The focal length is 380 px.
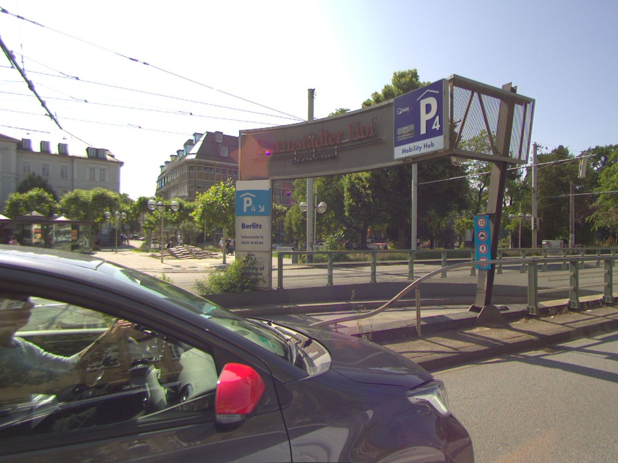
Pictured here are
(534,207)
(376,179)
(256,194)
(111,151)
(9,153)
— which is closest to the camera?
(256,194)

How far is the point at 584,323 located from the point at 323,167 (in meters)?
5.62

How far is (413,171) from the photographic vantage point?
2682cm

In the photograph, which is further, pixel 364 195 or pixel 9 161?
pixel 9 161

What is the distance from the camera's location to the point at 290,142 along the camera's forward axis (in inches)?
338

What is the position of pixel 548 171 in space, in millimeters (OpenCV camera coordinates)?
(26741, -6417, 42394)

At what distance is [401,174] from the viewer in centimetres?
3118

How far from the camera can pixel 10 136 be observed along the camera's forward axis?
56828 millimetres

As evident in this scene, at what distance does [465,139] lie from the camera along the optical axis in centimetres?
627

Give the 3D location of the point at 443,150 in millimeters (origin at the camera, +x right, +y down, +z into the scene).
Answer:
(2210, -1277, 6247)

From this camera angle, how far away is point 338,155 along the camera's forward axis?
26.2 feet

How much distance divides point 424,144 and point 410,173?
21342 millimetres

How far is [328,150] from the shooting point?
8.11 m

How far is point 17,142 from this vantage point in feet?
189

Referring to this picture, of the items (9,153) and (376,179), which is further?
(9,153)

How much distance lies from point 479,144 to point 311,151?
3.48m

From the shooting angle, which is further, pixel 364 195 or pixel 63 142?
pixel 63 142

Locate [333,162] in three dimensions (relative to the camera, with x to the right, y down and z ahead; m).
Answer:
(0.52, -1.40, 8.05)

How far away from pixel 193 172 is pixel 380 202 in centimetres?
5077

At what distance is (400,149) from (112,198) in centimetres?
4661

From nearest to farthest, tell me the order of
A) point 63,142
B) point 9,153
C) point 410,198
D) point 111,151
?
1. point 410,198
2. point 9,153
3. point 63,142
4. point 111,151

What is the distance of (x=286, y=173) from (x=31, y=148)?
218 feet

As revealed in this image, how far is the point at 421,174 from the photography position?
2951 cm
